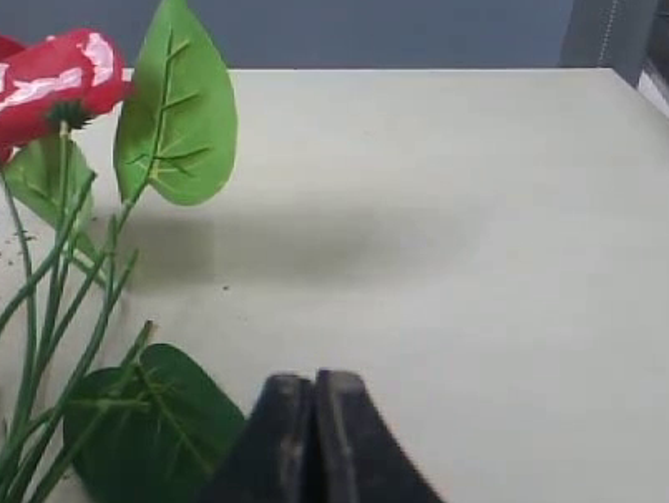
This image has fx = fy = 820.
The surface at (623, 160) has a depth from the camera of twenty-four inches.
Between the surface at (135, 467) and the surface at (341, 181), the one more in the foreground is the surface at (135, 467).
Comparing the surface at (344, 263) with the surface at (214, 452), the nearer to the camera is the surface at (214, 452).
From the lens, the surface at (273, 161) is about twenty-three inches away.
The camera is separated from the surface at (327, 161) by twenty-three inches.
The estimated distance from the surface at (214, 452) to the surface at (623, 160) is sixteen inches.
